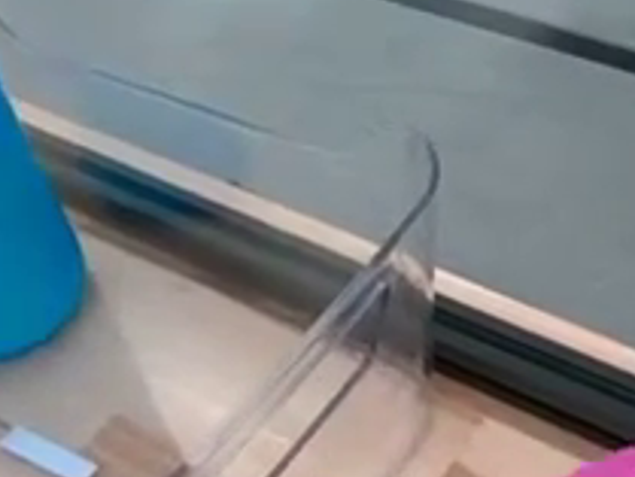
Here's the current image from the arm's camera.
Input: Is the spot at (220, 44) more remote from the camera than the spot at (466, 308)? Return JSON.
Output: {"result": true}
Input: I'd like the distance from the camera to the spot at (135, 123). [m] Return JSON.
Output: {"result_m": 0.46}
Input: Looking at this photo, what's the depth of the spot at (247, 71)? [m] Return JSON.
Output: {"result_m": 2.14}
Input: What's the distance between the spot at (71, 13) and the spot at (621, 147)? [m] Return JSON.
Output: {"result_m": 1.29}
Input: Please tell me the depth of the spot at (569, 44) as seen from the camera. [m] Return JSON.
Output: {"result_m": 2.05}
